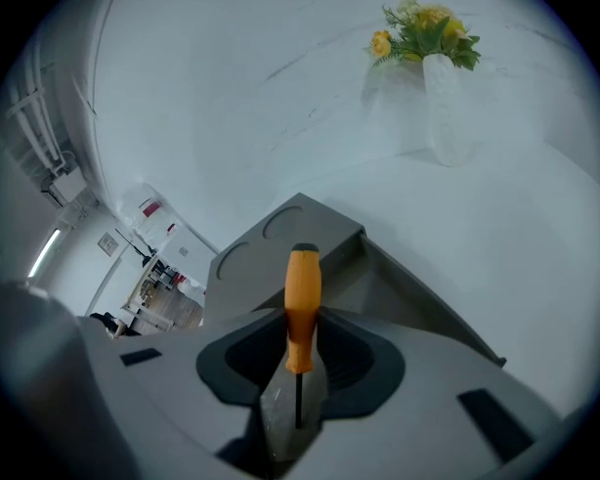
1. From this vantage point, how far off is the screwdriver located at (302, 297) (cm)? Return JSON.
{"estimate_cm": 10.3}
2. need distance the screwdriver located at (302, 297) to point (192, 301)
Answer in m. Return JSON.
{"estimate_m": 2.582}
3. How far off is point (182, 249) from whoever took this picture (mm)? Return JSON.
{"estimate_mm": 937}
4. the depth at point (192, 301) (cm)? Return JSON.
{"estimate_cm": 188.8}
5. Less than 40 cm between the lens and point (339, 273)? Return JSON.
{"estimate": true}
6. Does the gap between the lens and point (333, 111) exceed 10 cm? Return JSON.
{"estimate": true}
